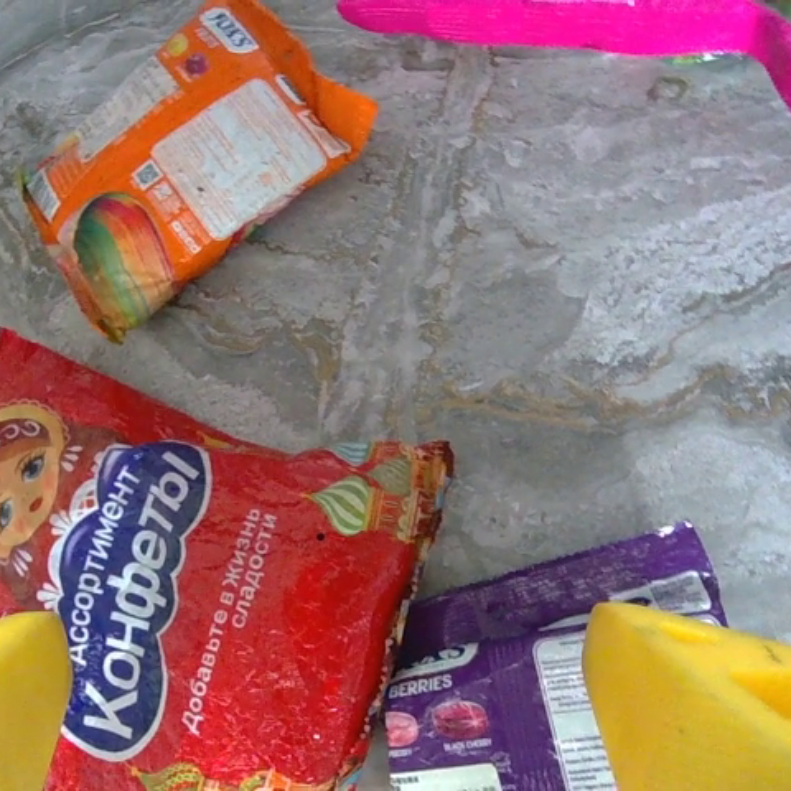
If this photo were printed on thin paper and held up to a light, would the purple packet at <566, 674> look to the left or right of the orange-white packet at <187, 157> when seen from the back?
left

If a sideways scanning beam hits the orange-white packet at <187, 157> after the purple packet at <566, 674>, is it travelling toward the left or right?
left

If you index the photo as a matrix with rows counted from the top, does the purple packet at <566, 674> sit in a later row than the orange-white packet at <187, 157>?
yes

